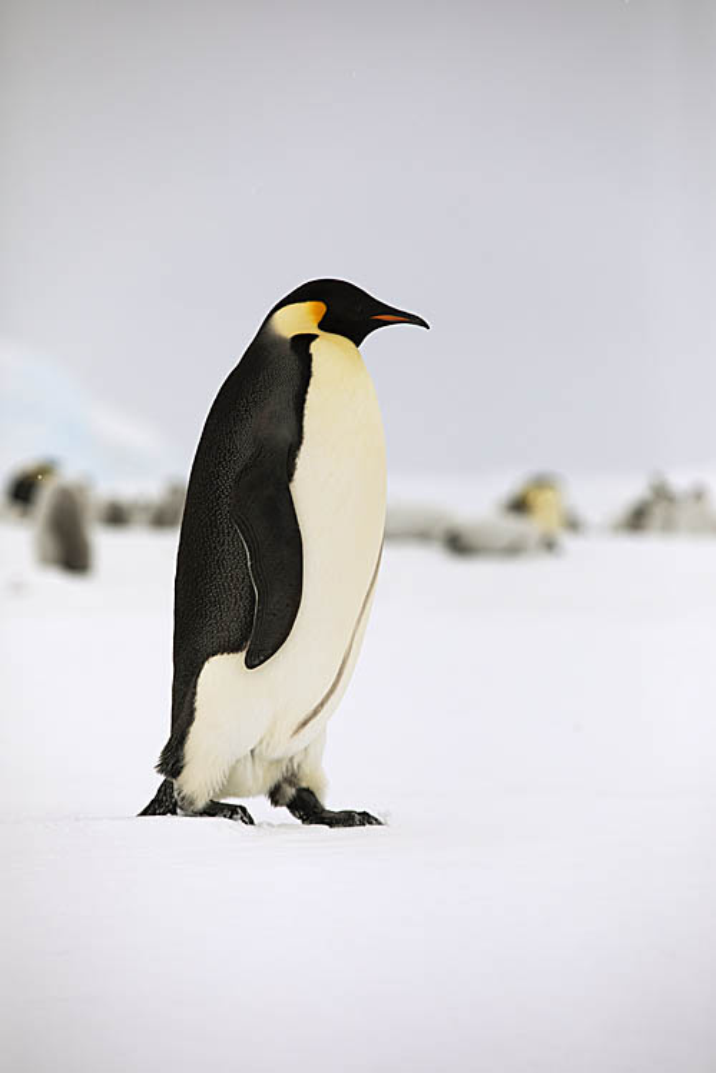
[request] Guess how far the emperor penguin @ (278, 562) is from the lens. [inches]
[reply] 140.9 in.
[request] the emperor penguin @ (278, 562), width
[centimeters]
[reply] 37.8 cm.
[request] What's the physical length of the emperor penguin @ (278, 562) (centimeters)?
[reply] 103.0 cm.
